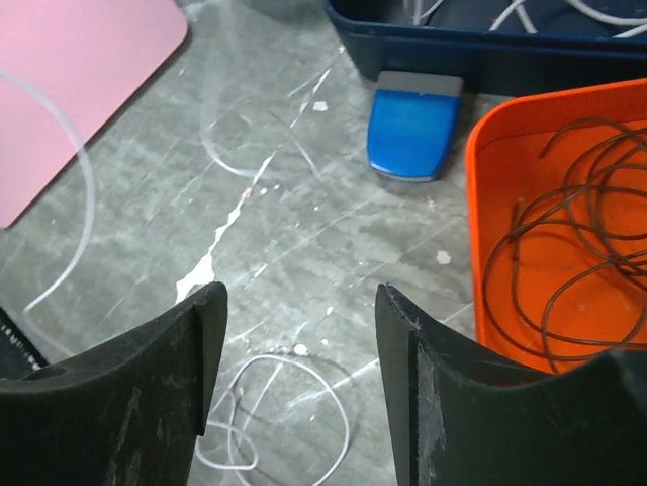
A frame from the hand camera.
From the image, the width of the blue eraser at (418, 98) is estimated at 1.7 in.
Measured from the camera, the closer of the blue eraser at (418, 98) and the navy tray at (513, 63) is the navy tray.
